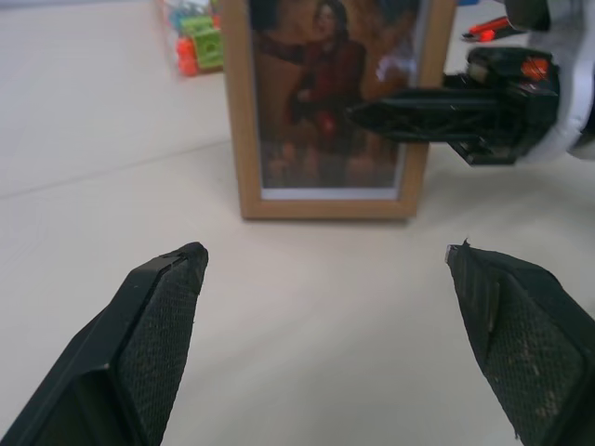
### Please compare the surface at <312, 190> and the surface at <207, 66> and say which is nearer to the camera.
surface at <312, 190>

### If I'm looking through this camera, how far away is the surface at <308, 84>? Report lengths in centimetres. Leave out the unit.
21

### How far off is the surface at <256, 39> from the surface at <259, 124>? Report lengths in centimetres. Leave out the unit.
5

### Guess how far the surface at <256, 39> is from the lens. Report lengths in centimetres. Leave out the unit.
20

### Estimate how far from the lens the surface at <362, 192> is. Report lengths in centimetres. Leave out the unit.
25

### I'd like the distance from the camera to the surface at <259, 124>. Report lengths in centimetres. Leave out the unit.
23

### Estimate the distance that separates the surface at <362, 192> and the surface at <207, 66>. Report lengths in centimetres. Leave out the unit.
28

